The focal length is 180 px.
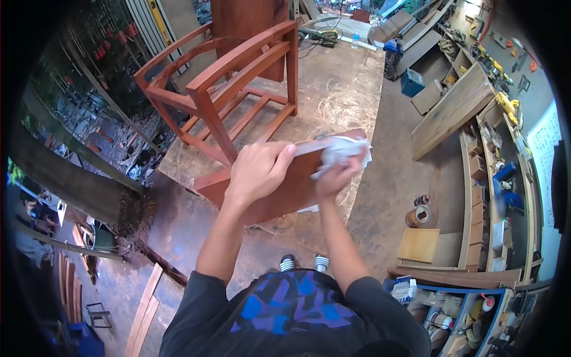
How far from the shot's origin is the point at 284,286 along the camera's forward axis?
15.01 inches

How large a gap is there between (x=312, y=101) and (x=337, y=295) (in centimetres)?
92.3

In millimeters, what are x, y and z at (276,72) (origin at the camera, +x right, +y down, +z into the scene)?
(-43, -455, 620)

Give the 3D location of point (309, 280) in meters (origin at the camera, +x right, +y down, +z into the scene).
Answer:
(0.059, 0.247, 0.435)

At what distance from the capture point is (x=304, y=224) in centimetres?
70.1

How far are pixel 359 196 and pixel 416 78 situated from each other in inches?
92.05

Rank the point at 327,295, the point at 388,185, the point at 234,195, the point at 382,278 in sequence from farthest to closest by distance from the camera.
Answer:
the point at 388,185, the point at 382,278, the point at 327,295, the point at 234,195

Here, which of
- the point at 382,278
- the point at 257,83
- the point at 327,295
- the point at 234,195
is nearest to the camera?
the point at 234,195

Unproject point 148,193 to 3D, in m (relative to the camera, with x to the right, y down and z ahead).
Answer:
(-1.727, 0.082, 1.779)

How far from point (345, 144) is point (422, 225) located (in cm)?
171.4

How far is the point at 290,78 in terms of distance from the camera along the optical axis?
0.670m

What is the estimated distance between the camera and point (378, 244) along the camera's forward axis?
150.3 cm

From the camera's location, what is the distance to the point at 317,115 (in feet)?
2.928

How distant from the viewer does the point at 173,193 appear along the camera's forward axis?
71.57 inches

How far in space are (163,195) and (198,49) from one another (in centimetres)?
178.1

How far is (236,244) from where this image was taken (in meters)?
0.330

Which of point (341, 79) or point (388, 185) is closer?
point (341, 79)

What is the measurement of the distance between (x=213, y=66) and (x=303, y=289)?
22.18 inches

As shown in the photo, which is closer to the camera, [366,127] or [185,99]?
[185,99]

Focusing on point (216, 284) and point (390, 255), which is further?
point (390, 255)

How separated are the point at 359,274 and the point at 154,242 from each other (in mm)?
2124

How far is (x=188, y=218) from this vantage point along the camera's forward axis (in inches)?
65.83

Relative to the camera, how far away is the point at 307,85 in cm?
99.4
